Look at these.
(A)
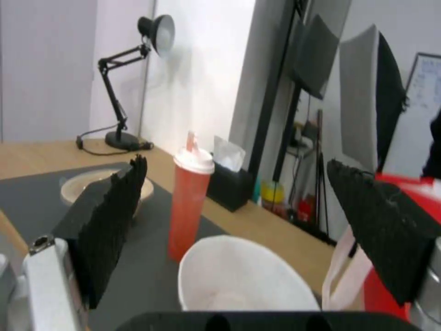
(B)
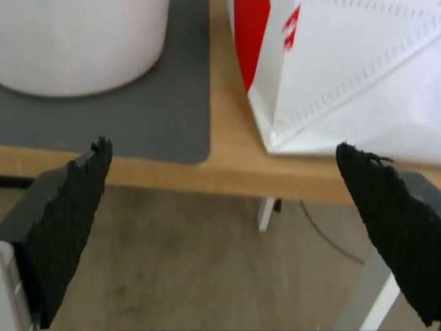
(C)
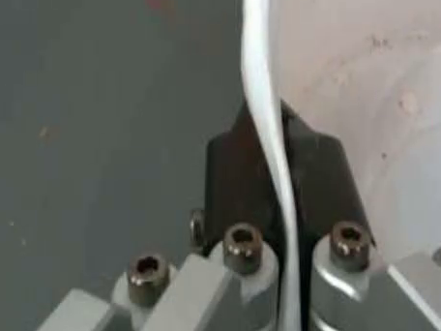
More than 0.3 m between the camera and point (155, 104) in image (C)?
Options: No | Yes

No

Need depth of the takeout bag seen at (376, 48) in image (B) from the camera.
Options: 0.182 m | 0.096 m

0.182 m

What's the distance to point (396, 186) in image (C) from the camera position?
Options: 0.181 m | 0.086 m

0.181 m

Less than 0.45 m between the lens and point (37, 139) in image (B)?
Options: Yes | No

Yes

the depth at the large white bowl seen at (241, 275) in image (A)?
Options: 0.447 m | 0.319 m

0.447 m

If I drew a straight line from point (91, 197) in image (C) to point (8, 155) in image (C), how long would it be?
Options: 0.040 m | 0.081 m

0.040 m

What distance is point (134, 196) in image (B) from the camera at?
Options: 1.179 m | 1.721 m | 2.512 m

1.179 m

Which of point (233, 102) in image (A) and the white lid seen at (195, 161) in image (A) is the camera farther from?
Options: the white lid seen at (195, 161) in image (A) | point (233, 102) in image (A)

point (233, 102) in image (A)

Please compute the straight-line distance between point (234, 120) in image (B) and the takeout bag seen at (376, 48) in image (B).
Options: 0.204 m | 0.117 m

0.117 m

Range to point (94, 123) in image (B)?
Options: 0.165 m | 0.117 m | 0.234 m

0.234 m

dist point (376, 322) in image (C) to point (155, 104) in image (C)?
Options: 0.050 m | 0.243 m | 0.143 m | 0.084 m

0.143 m

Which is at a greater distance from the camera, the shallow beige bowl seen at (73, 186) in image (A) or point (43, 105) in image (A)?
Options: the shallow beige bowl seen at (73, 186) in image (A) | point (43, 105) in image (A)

point (43, 105) in image (A)

